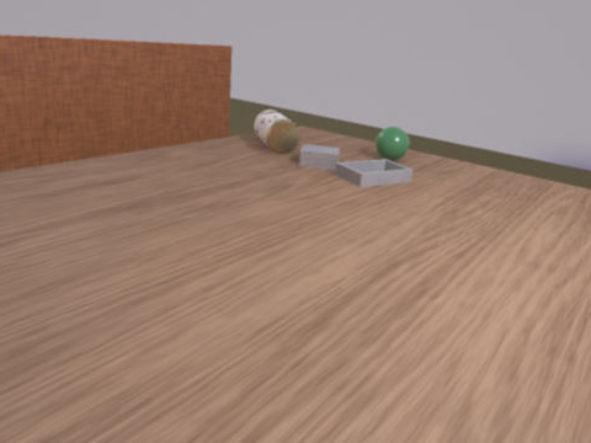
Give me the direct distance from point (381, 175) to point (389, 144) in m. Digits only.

0.165

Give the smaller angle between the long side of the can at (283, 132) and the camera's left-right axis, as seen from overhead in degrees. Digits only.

74

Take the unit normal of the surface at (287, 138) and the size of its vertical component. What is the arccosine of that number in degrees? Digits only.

90

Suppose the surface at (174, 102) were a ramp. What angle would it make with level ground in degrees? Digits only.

90

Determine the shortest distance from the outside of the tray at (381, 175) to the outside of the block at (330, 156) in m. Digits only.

0.029

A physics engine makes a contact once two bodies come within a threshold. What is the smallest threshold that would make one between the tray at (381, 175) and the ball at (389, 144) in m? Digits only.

0.063

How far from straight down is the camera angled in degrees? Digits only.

69

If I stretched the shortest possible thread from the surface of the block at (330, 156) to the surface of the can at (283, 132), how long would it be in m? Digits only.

0.029

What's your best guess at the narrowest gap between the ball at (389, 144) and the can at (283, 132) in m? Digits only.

0.151

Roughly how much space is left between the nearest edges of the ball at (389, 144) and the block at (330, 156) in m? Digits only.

0.090

